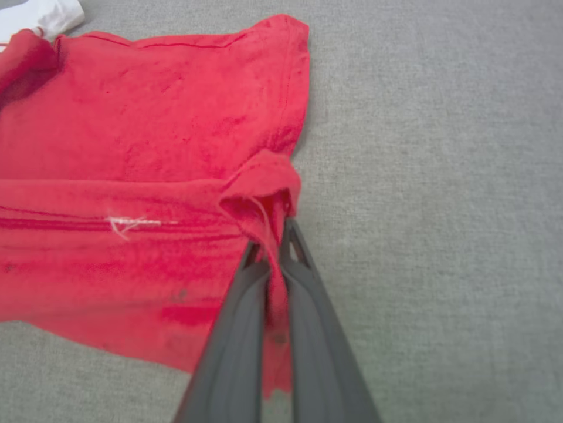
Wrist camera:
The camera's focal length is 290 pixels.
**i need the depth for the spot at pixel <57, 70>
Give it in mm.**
205 millimetres.

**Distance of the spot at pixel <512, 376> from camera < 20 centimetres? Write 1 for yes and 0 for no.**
1

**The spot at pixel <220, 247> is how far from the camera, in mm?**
146 millimetres.

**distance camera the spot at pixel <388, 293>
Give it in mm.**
145 millimetres.

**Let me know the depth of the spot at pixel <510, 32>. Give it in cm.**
21 centimetres.

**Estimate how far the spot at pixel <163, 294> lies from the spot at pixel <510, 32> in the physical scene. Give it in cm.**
30 centimetres.

